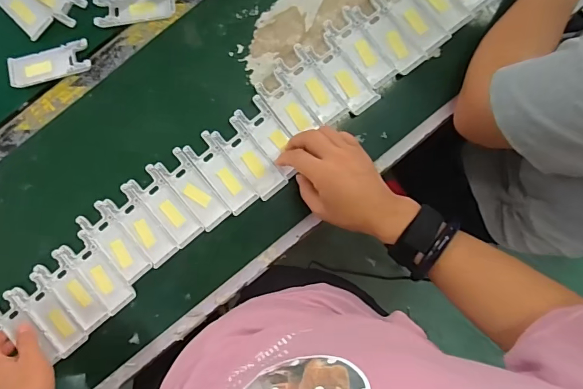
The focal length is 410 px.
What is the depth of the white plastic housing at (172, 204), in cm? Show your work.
Opposite edges: (147, 170), (200, 233)
Actual size ≈ 10.2 cm
Size in pixels = √((200 − 147)² + (233 − 170)²) = 82 px
Depth = focal length × actual size ÷ size in pixels = 410 × 10.2 ÷ 82 = 51.0 cm
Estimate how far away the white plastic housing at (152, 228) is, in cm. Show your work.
Opposite edges: (127, 196), (172, 256)
Actual size ≈ 9.2 cm
Size in pixels = √((172 − 127)² + (256 − 196)²) = 75 px
Depth = focal length × actual size ÷ size in pixels = 410 × 9.2 ÷ 75 = 50.3 cm
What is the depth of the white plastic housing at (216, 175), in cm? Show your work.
Opposite edges: (185, 146), (240, 213)
Actual size ≈ 10.7 cm
Size in pixels = √((240 − 185)² + (213 − 146)²) = 87 px
Depth = focal length × actual size ÷ size in pixels = 410 × 10.7 ÷ 87 = 50.4 cm
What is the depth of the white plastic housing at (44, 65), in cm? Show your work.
Opposite edges: (9, 83), (91, 61)
Actual size ≈ 10.9 cm
Size in pixels = √((91 − 9)² + (83 − 61)²) = 85 px
Depth = focal length × actual size ÷ size in pixels = 410 × 10.9 ÷ 85 = 52.6 cm
